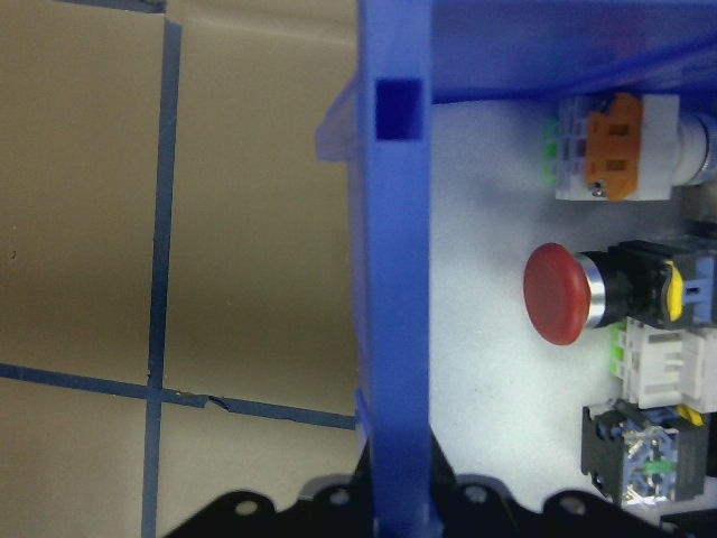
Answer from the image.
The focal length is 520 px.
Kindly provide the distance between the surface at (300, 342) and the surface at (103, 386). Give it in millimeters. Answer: 134
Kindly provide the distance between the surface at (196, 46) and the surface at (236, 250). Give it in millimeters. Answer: 117
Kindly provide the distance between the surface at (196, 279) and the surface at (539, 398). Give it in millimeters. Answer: 210
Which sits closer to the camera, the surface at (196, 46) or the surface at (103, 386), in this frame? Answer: surface at (196, 46)
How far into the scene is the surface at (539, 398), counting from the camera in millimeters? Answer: 278
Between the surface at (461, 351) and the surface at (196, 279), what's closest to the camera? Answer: surface at (461, 351)
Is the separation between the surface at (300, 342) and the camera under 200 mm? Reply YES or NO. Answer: NO.
